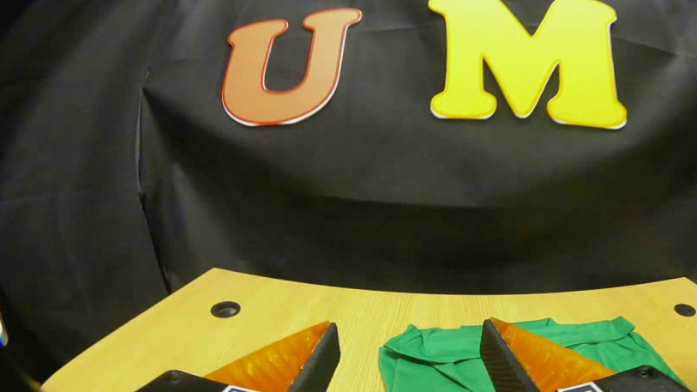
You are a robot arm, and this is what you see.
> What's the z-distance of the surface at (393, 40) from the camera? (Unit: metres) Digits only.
0.407
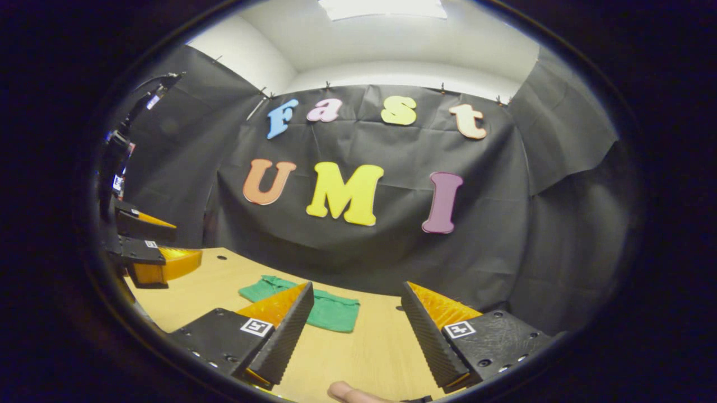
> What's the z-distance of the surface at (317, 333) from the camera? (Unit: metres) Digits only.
0.357
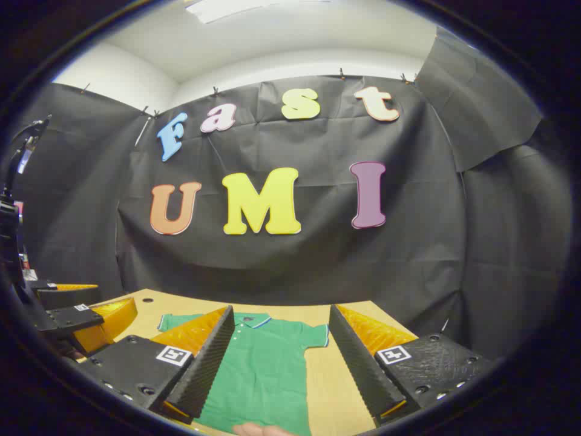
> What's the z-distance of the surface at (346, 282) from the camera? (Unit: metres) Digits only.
0.753
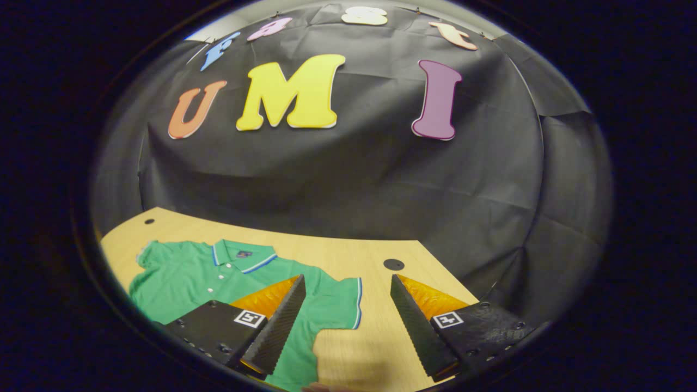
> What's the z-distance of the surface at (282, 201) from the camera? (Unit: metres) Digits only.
0.509
